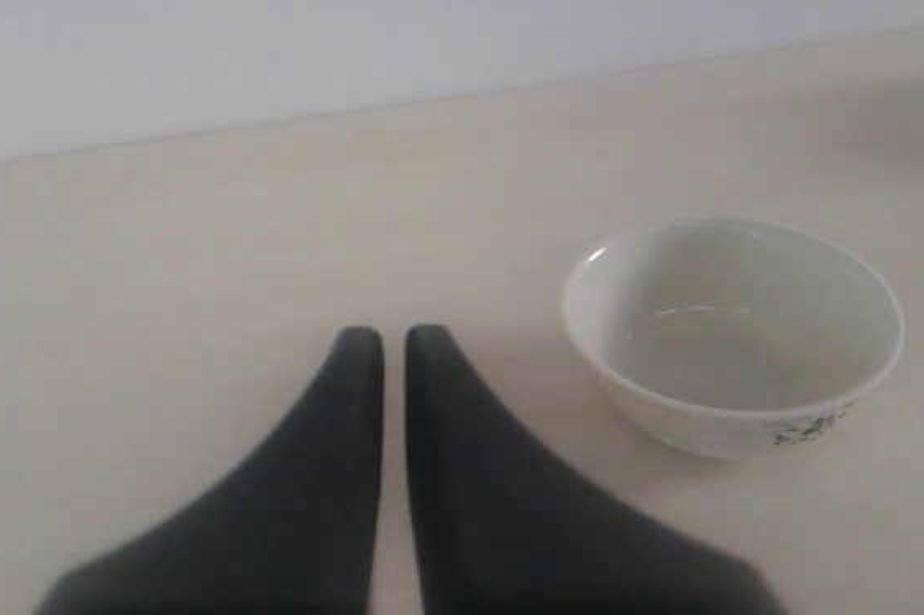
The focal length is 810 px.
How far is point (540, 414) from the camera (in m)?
0.364
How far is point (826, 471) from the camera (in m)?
0.318
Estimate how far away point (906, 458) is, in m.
0.317
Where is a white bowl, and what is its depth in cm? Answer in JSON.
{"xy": [734, 333], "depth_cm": 37.4}
